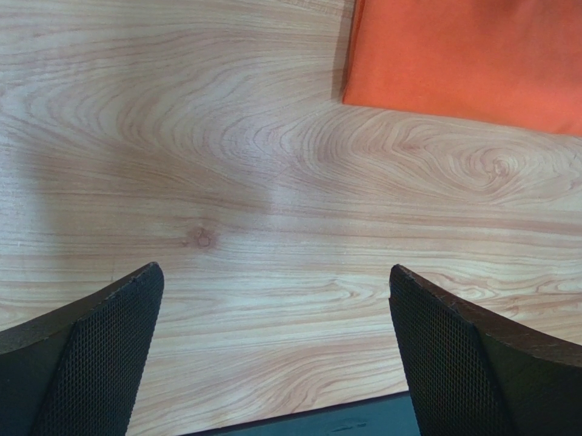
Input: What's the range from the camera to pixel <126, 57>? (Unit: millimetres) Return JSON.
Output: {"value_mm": 157}
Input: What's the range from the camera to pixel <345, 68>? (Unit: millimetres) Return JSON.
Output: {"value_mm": 199}
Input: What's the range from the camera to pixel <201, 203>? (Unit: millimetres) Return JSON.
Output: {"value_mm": 186}
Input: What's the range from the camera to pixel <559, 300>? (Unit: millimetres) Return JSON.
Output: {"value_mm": 338}
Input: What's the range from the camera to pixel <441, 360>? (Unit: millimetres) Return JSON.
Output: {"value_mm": 102}
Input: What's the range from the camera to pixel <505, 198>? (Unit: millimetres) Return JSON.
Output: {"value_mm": 275}
